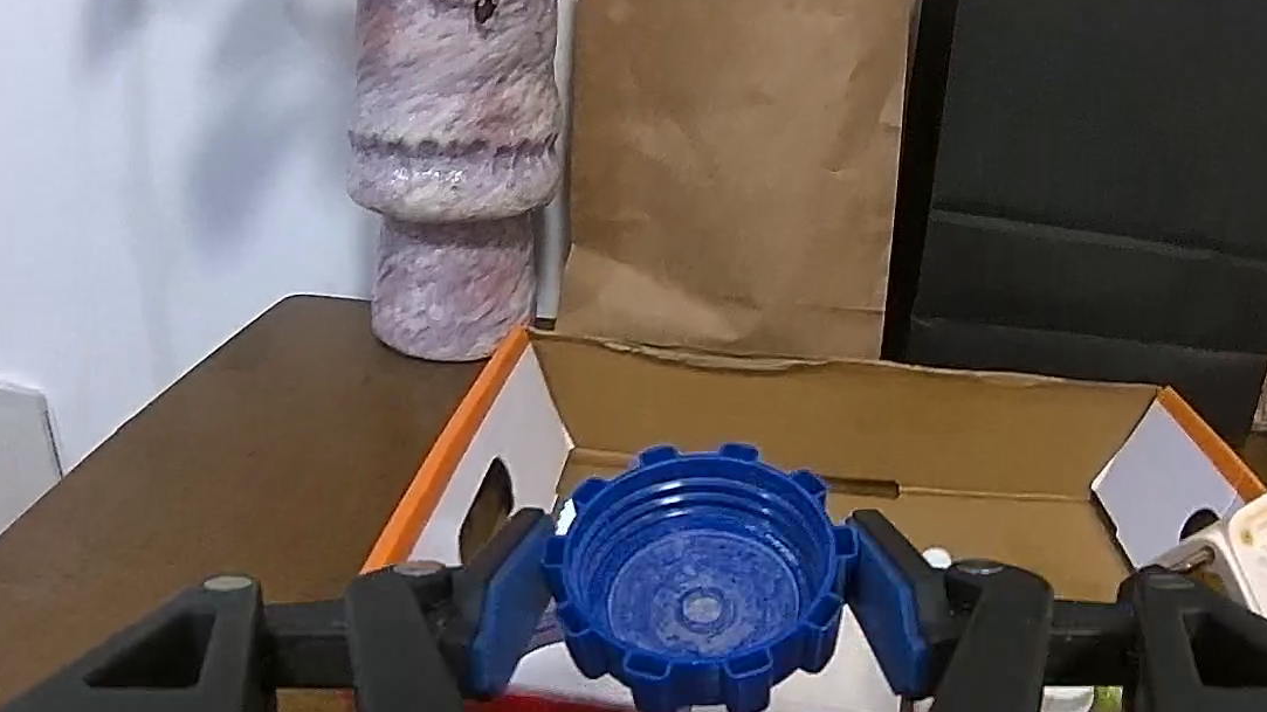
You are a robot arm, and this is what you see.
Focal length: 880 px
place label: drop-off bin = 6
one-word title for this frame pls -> Gripping
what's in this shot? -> A gripper holds a ridged round piece above an open cardboard box on a brown surface, with a marbled vase-like object and a brown paper bag behind it.
For the blue cap at (699, 587), is its width over 8.3 centimetres? -> No.
From where this photo was taken, how far away is the cardboard box at (860, 400)? -> It's about 41.9 centimetres away.
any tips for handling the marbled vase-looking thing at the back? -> Move it slowly and keep it upright, since it looks glazed and could chip or tip over.
Estimate, in the real 3D scene, the distance from the object at (217, 458) to the blue cap at (699, 587). -> Around 35.7 centimetres.
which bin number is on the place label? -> bin 6
